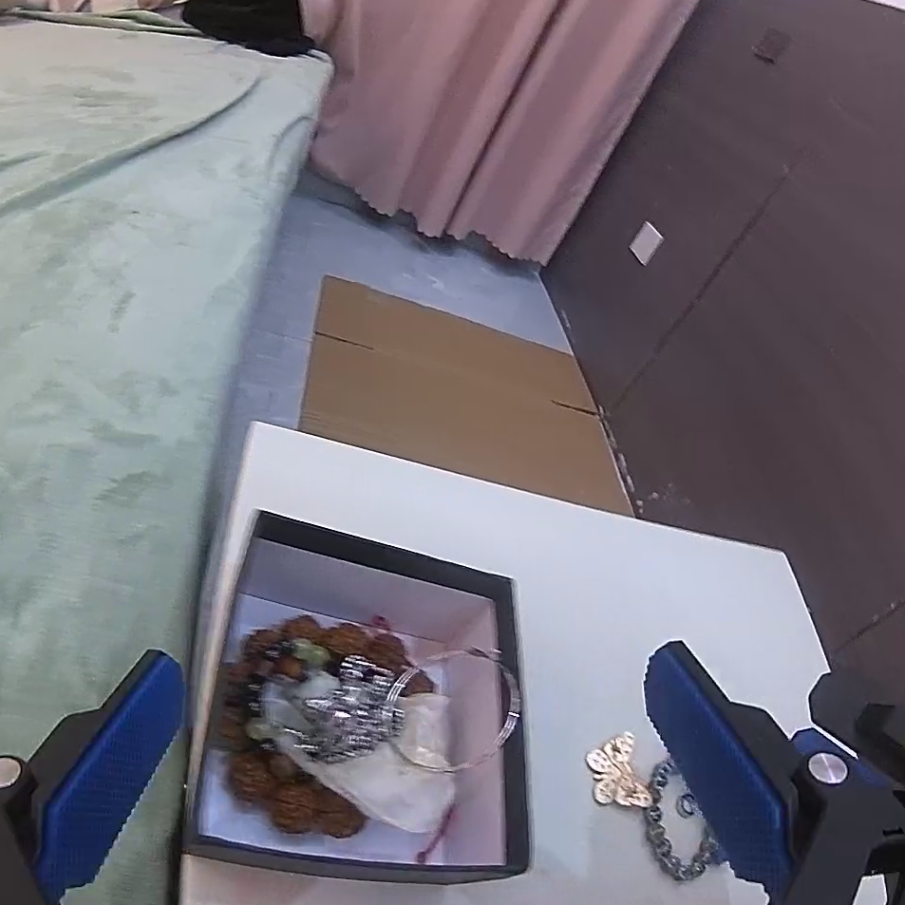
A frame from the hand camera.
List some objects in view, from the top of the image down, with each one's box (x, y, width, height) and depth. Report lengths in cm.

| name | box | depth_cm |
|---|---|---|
| flattened brown cardboard | [300, 277, 332, 239] | 113.9 |
| black open box | [183, 512, 348, 372] | 21.9 |
| silver chain jewelry | [282, 656, 123, 108] | 19.9 |
| gold butterfly | [586, 732, 65, 76] | 25.5 |
| silver chain jewelry | [643, 757, 83, 125] | 23.1 |

